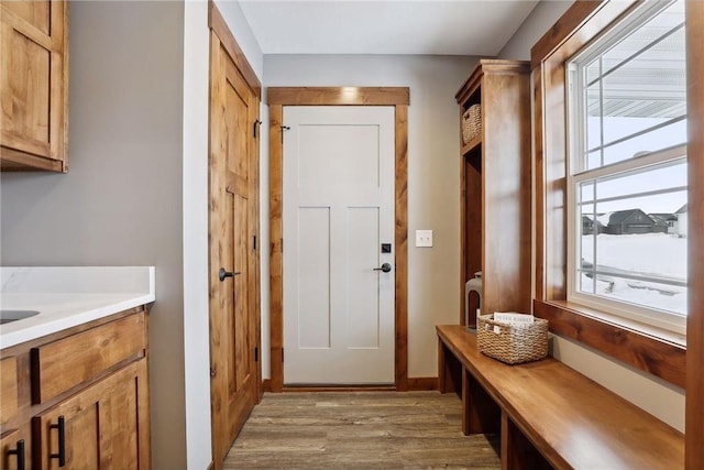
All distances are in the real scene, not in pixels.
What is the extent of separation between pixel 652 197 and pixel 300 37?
216cm

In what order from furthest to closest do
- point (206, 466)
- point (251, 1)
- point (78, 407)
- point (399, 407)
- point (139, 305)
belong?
point (399, 407) > point (251, 1) > point (206, 466) > point (139, 305) > point (78, 407)

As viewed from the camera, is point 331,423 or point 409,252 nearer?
point 331,423

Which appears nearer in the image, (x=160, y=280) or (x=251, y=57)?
(x=160, y=280)

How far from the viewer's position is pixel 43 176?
1356mm

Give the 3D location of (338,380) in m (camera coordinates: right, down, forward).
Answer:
(-0.10, 1.08, 2.62)

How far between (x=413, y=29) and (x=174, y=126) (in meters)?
1.67

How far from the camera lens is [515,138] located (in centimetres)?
205

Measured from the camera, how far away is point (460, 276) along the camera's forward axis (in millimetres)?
2625

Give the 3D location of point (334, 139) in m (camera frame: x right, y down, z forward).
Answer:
(-0.13, -0.71, 2.61)

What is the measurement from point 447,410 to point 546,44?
7.32 feet

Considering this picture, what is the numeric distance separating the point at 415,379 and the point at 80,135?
2.44 metres

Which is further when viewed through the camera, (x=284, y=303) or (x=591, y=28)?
(x=284, y=303)

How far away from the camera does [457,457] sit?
1.83 metres

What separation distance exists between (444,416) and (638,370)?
125 cm

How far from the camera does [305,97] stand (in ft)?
8.48

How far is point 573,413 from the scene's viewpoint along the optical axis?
124 centimetres

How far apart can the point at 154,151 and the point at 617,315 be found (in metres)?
2.02

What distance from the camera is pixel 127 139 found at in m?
1.36

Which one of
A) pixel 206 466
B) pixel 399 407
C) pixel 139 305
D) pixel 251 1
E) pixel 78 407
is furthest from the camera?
pixel 399 407

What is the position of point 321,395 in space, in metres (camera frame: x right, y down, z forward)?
(-0.22, 1.15, 2.54)

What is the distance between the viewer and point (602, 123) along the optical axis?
1.65m

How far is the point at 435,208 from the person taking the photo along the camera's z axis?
8.64 feet
